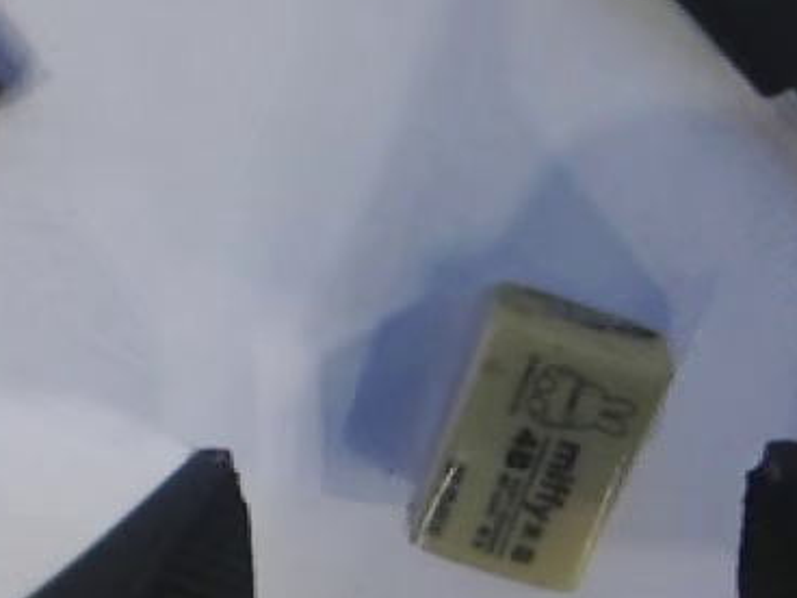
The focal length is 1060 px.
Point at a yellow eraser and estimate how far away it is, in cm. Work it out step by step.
Position in the image: (564, 386)
Edge pixels: (498, 573), (590, 311)
Size in pixels = sqrt((590 - 498)^2 + (573 - 311)^2) = 278 px
Physical size ≈ 3.3 cm
Depth = focal length * physical size / size in pixels = 1060 * 3.3 / 278 = 12.6 cm
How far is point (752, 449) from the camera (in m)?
0.136
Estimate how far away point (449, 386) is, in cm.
13.4
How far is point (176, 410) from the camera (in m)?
0.136
